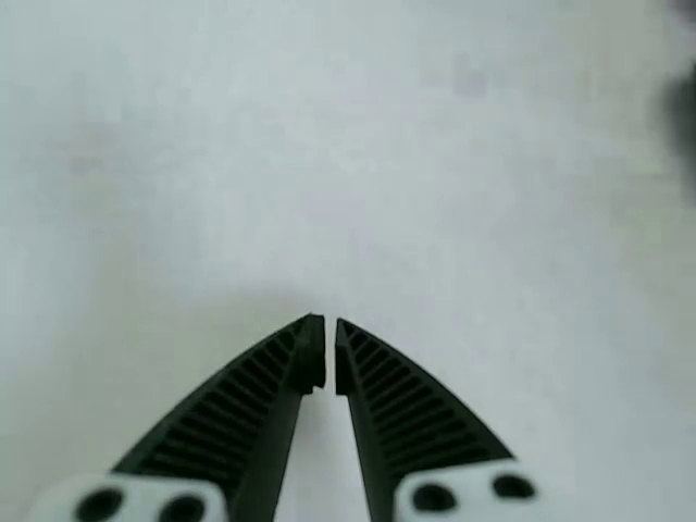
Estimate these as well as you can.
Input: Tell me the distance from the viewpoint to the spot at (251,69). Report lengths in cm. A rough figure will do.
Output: 17
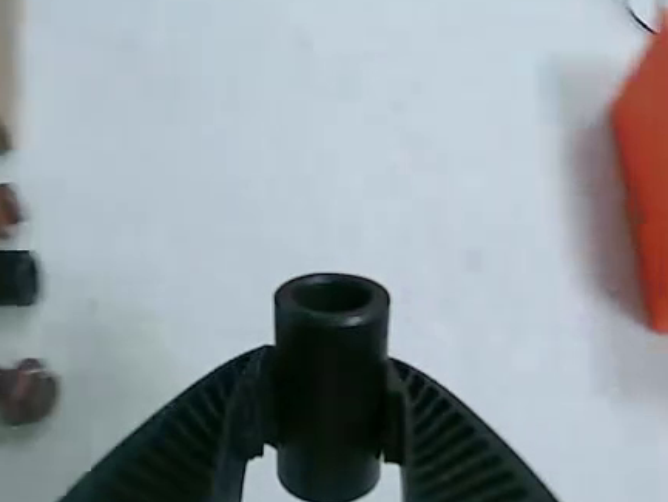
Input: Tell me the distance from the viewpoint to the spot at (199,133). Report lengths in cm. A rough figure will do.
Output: 27
